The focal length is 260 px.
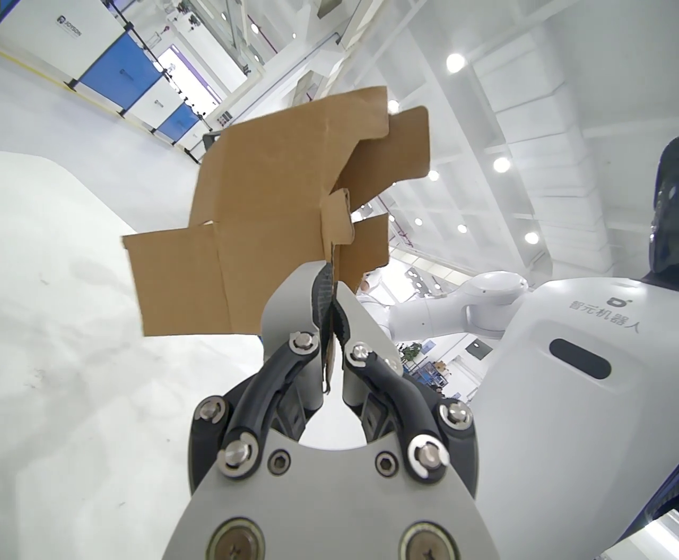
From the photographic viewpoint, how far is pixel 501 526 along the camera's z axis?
25.6 cm

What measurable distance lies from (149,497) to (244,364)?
0.310 meters

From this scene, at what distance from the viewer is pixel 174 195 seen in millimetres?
3372

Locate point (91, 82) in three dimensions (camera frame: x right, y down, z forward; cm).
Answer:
(-314.4, -267.8, 297.8)

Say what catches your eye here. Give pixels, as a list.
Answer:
- carton [264,211]

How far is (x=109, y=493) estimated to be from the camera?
0.194 meters

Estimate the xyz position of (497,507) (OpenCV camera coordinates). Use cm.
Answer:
(19.1, 25.3, 26.8)

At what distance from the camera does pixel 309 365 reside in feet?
0.274

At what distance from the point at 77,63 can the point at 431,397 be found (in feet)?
15.730

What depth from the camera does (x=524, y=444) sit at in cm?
28.5

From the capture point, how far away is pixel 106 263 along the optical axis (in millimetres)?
396

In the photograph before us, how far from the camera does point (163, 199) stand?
2963 mm

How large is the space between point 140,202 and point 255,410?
3.103 metres

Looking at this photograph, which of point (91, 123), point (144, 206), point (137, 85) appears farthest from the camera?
point (137, 85)

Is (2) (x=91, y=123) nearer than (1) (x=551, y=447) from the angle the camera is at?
No

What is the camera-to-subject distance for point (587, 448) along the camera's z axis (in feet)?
0.789

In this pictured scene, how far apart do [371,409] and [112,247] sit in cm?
54.5

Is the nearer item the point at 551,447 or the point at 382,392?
the point at 382,392
